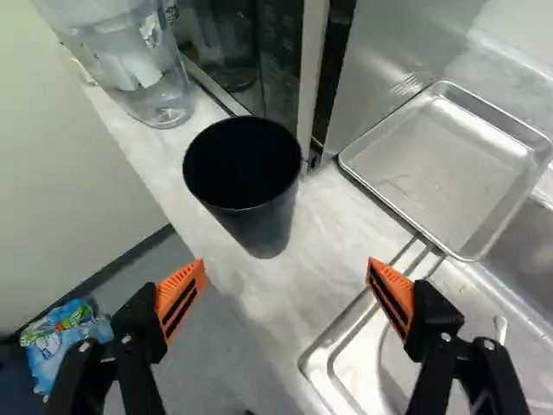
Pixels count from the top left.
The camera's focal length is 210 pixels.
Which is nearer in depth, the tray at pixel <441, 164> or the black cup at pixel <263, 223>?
The black cup.
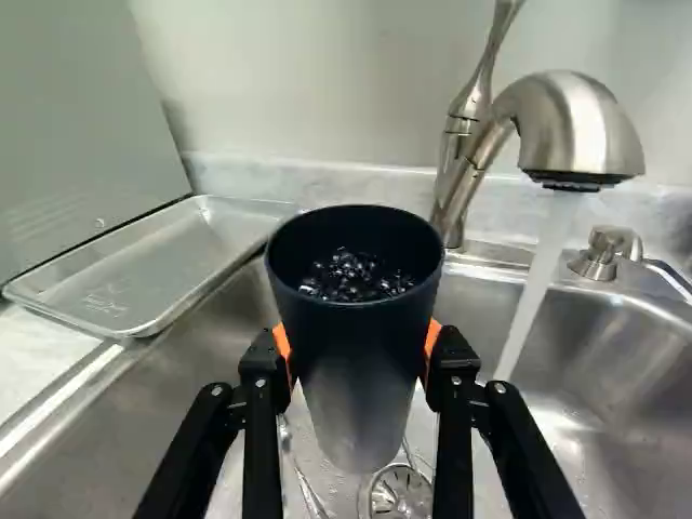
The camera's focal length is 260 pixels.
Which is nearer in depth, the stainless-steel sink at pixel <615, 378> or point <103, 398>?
Point <103, 398>.
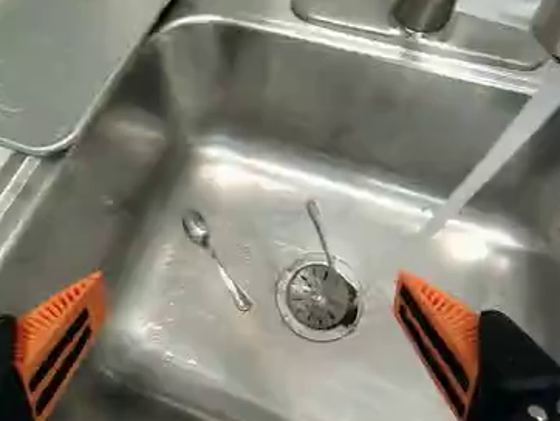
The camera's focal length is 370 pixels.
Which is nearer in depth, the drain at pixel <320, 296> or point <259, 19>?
Point <259, 19>.
